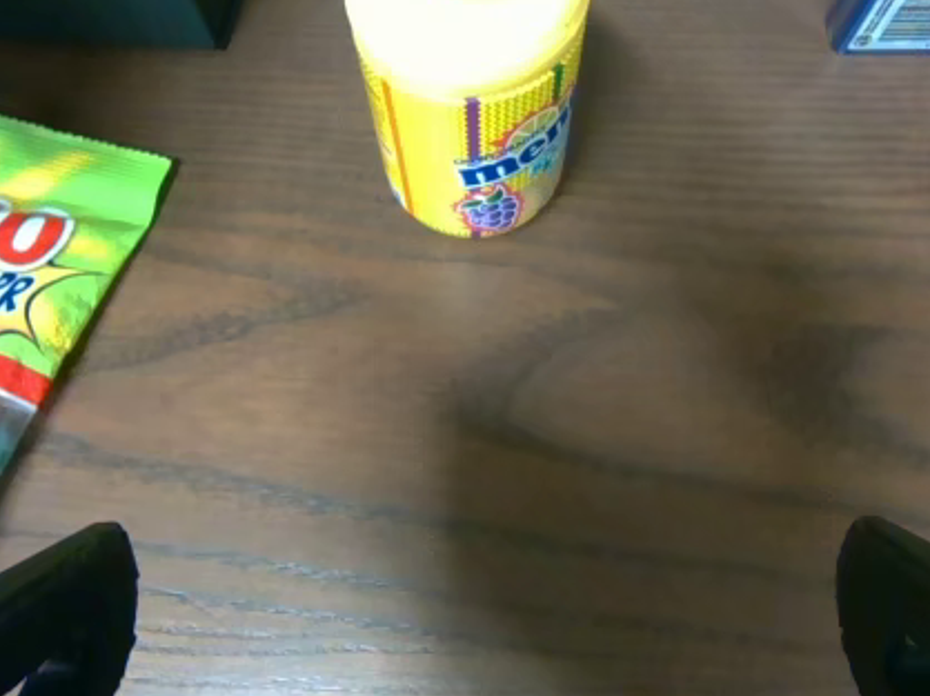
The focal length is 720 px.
horizontal and vertical gripper correction for the tub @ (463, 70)	Left 0.3cm, up 5.4cm.
TCP to the tub along tool axis	9.2cm.
